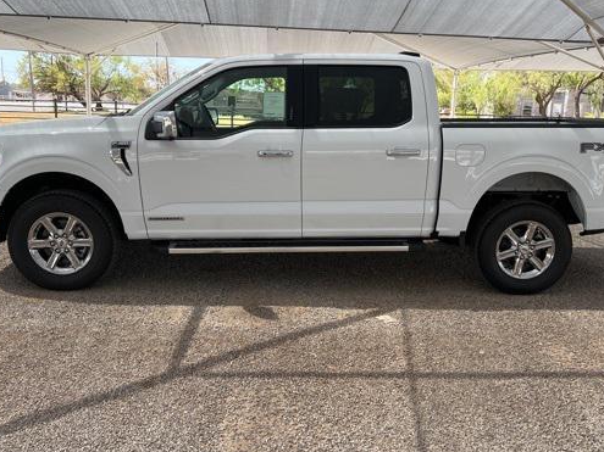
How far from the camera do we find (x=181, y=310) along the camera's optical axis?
15.1 ft

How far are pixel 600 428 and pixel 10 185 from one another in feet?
14.8

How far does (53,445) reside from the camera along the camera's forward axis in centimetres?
284

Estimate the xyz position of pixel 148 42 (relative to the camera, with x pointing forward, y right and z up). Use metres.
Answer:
(20.39, -5.49, 6.59)

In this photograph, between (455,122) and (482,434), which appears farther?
(455,122)

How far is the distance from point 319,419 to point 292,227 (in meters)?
2.03

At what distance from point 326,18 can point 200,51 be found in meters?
9.71

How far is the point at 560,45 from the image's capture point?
1557 centimetres

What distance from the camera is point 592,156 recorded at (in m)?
4.73

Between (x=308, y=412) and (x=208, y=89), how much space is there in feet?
9.11

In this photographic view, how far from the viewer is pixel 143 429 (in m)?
2.97

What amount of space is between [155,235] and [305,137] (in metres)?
1.50

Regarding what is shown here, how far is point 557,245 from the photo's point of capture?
193 inches

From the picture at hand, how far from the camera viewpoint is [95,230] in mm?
4801

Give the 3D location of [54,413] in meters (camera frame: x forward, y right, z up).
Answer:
(3.11, -1.32, -1.00)

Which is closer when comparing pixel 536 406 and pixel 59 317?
pixel 536 406

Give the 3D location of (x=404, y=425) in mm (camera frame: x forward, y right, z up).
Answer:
(3014, 538, -1048)

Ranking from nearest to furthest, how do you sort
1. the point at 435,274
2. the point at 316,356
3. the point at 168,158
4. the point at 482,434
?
the point at 482,434 → the point at 316,356 → the point at 168,158 → the point at 435,274

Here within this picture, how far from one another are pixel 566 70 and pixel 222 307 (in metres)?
22.9

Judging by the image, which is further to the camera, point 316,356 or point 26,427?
point 316,356

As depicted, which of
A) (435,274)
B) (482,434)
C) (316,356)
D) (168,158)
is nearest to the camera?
(482,434)

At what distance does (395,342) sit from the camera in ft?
13.2

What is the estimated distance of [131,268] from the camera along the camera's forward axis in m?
5.70
